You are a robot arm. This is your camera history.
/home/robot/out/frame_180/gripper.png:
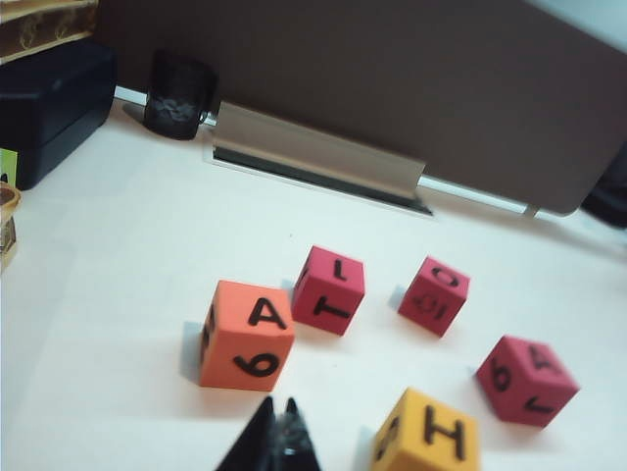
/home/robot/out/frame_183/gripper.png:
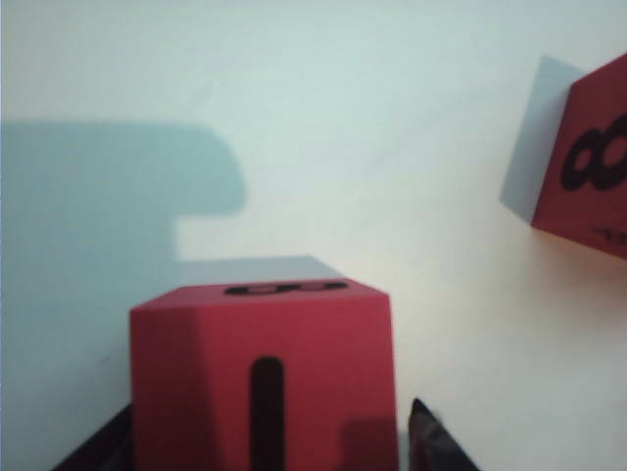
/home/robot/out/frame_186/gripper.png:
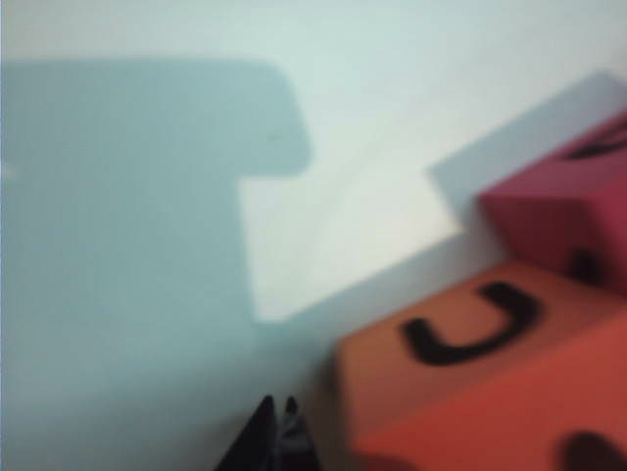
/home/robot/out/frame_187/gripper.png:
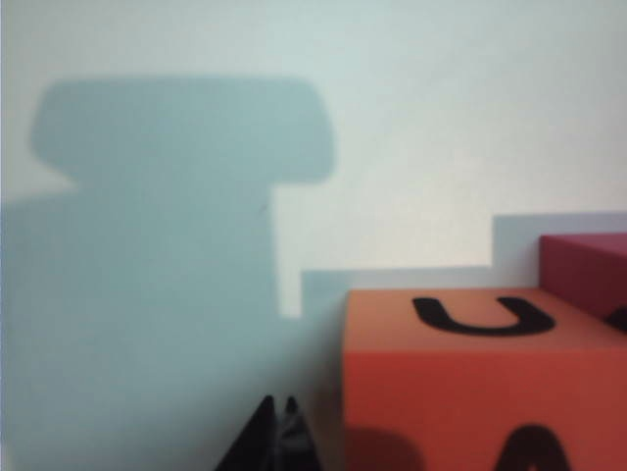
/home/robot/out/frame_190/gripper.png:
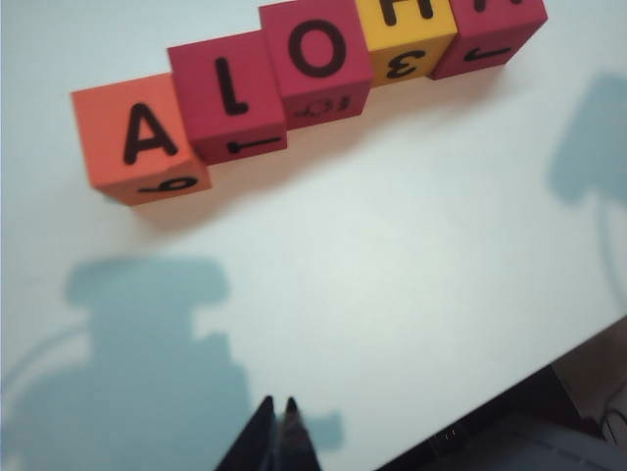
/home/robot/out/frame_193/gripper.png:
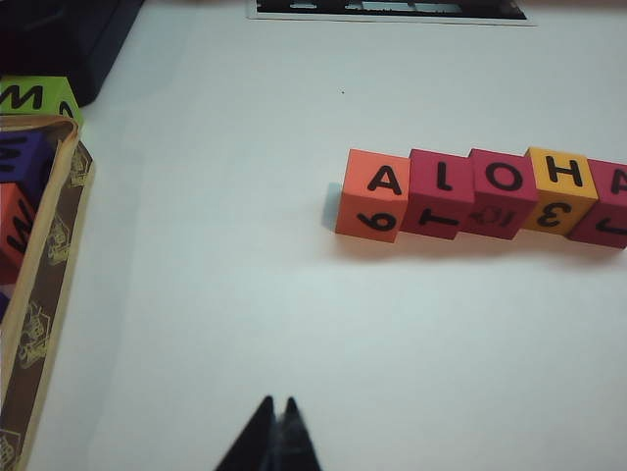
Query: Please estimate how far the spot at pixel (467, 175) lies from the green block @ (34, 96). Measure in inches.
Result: Looks like 14.2in.
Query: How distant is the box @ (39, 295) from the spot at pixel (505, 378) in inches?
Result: Estimated: 12.4in.
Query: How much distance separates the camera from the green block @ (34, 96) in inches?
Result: Around 14.6in.
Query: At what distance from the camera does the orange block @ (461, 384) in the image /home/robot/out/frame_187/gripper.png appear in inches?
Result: Depth: 2.8in.
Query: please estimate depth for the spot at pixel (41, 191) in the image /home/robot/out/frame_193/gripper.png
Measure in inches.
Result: Somewhere near 13.3in.
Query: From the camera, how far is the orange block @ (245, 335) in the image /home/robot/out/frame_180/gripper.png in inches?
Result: Close to 11.0in.
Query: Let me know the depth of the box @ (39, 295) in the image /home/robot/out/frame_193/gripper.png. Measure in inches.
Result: About 11.4in from the camera.
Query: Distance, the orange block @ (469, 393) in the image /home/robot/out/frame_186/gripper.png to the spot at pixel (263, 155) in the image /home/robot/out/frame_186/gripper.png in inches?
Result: Roughly 2.9in.
